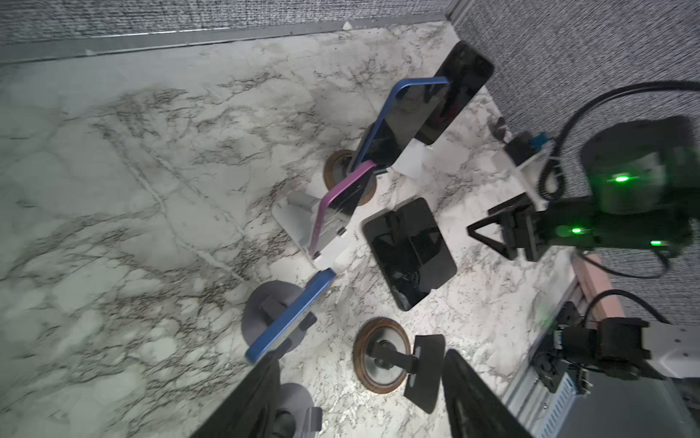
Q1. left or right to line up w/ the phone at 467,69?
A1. right

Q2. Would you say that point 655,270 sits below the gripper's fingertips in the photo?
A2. No.

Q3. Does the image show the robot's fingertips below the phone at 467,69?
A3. Yes.

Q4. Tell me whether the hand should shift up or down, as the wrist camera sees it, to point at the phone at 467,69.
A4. Up from the camera's view.

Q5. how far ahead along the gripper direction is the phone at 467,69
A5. Something like 34.5 cm.

